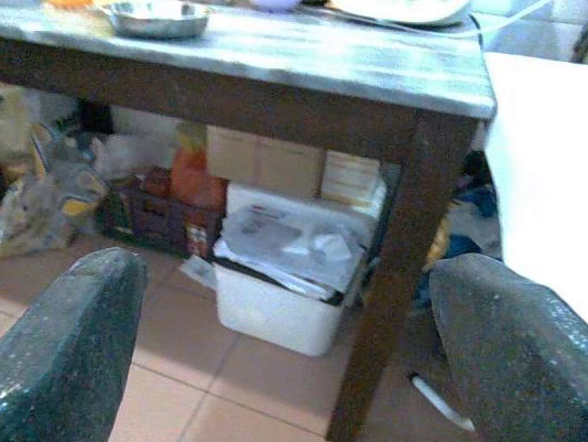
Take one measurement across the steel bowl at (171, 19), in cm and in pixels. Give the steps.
Real size ≈ 12.5 cm
Edges: (109, 19), (207, 19)
Apparent size = 207 − 109 = 98 px
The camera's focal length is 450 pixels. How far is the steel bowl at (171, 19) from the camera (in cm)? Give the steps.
Depth = focal length × real size / apparent size = 450 × 12.5 / 98 = 57.4 cm
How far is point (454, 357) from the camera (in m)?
0.094
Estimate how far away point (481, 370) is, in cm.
8.2
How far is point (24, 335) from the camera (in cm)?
6.5
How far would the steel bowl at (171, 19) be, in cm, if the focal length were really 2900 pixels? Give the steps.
Depth = focal length × real size / apparent size = 2900 × 12.5 / 98 = 369.9 cm
